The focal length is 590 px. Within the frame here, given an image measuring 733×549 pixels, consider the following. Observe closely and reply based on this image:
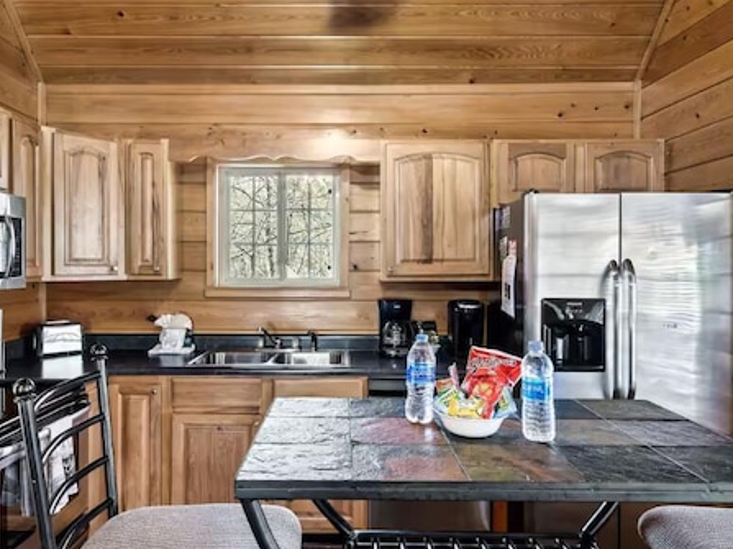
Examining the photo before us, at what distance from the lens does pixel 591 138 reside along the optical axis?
3417 mm

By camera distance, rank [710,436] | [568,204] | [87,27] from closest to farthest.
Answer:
[710,436] < [568,204] < [87,27]

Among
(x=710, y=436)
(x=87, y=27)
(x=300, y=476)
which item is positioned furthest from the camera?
(x=87, y=27)

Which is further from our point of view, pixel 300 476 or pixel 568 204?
pixel 568 204

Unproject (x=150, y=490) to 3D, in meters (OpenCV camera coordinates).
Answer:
(-1.03, 1.03, 2.75)

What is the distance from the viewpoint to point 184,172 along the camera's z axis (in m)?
3.43

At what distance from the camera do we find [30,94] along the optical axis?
3216mm

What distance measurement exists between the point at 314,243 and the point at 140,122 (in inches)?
47.4

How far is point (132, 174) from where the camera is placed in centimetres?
308

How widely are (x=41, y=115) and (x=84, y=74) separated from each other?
341mm

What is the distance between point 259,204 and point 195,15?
1.05 m

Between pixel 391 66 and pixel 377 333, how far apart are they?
1495mm

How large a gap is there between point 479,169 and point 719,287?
4.01ft

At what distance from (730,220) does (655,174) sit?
0.66m

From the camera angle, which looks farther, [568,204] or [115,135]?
[115,135]

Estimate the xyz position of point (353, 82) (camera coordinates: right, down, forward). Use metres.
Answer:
(-0.08, -1.08, 3.36)

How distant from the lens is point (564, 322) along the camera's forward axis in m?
2.56

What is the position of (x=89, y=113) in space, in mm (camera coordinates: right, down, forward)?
(-1575, -911, 3328)

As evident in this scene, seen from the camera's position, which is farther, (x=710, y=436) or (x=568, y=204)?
(x=568, y=204)

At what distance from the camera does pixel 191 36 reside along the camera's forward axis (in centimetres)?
313

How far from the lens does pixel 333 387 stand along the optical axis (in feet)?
9.10

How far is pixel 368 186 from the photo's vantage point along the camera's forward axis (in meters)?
3.48

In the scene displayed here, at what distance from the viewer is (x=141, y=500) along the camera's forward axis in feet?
8.98
